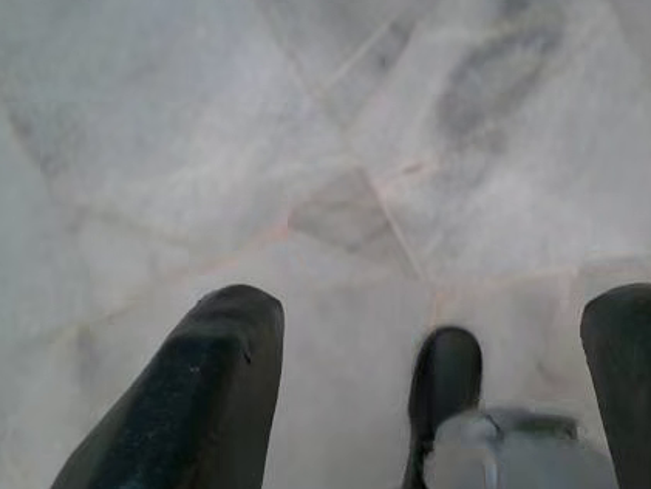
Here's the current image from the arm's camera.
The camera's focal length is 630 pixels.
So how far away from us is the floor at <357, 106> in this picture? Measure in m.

The floor at <357, 106> lies at roughly 0.647 m from the camera.

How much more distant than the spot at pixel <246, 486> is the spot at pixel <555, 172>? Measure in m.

The offset in depth of the spot at pixel <555, 172> relative to the spot at pixel <246, 486> is 0.552 m.

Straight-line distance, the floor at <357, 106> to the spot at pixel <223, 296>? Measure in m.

The distance of the floor at <357, 106> from the spot at pixel <223, 296> is about 0.576 m.

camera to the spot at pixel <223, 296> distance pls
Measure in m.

The z-distance from the camera to the spot at pixel <223, 296> is 0.092 m.

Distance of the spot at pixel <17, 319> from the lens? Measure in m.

The spot at pixel <17, 319> lies at roughly 0.650 m from the camera.

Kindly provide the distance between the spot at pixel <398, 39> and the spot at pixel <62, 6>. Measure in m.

A string stretched from the spot at pixel <398, 39> to the spot at pixel <62, 6> would measure 0.343 m.

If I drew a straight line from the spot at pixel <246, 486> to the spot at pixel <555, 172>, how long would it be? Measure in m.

The spot at pixel <246, 486> and the spot at pixel <555, 172> sit about 0.613 m from each other.

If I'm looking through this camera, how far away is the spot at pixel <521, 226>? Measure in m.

The estimated depth of the spot at pixel <521, 226> from the camera is 0.625 m.

